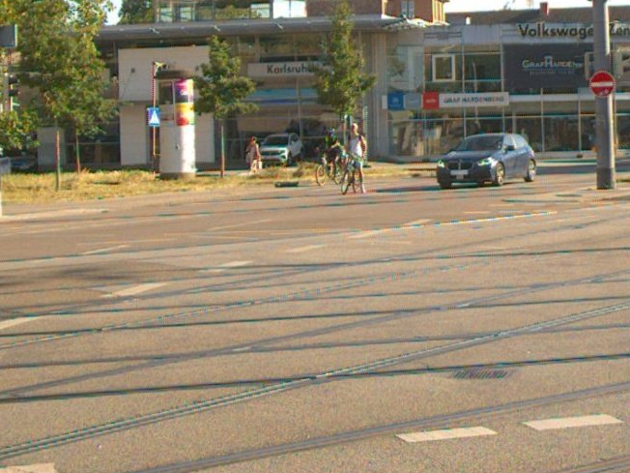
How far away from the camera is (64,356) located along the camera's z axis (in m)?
11.6

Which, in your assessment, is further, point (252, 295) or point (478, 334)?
point (252, 295)

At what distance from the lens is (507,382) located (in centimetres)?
961

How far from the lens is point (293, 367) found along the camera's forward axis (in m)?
10.6

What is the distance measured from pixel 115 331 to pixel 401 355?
306 centimetres

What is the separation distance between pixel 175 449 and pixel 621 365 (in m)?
3.42

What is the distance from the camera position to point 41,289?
17145 mm

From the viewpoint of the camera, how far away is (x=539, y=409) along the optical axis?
875cm

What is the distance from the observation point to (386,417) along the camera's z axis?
8586 millimetres

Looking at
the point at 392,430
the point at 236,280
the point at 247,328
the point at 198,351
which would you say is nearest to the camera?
the point at 392,430

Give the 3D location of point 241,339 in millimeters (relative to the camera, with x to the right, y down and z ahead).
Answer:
(-560, 748, 12180)

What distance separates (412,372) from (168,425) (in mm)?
2134

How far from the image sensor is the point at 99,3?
209ft

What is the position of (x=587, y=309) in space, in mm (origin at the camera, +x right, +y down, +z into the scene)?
(2311, 590, 13151)

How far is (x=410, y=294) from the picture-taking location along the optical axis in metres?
15.2

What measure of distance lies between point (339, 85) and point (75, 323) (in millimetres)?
55017

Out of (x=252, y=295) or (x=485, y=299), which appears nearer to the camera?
(x=485, y=299)

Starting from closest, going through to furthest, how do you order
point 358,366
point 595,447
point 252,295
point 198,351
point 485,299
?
point 595,447, point 358,366, point 198,351, point 485,299, point 252,295

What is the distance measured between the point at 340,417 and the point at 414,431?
24.3 inches

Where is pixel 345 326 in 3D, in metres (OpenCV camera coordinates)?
(0.25, 0.69, 12.81)

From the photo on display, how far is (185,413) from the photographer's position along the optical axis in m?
9.00

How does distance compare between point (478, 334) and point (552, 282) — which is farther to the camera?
point (552, 282)

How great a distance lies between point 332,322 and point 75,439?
16.2ft
